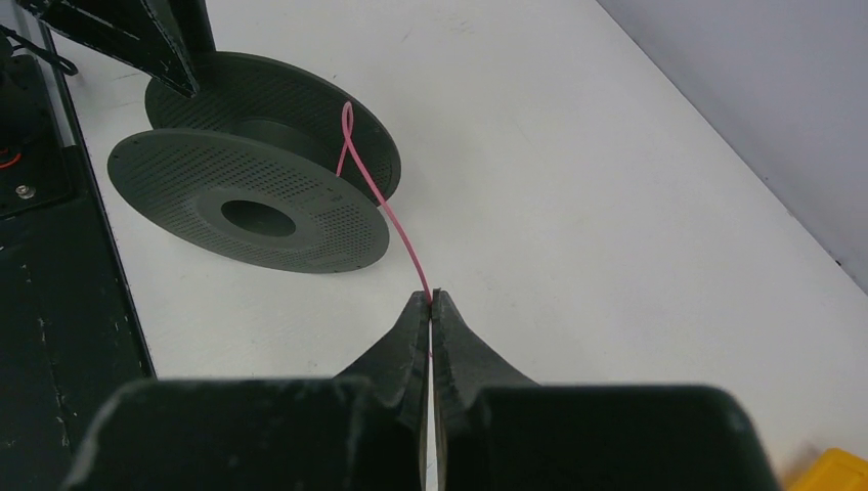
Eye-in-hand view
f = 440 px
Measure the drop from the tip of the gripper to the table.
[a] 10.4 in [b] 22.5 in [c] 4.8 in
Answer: a
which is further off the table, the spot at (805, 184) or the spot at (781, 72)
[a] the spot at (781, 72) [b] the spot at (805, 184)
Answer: a
